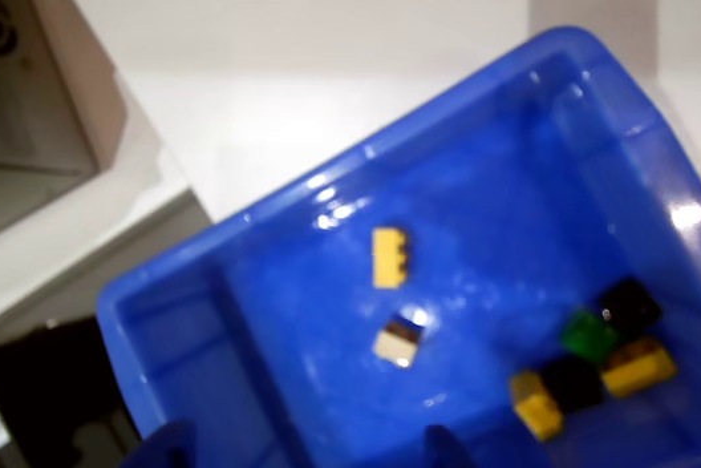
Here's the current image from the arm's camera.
Need depth of the yellow lego seen at x=535, y=407 from the camera. Give it in metres. Tell me briefly.
Close to 0.203 m.
Need depth of the yellow brick seen at x=388, y=238 from the camera. Give it in metres. Tell me briefly.
Close to 0.226 m.
Edge to edge, how wide is the yellow lego seen at x=535, y=407 (metres)? Tell me briefly.
I'd say 0.016 m.
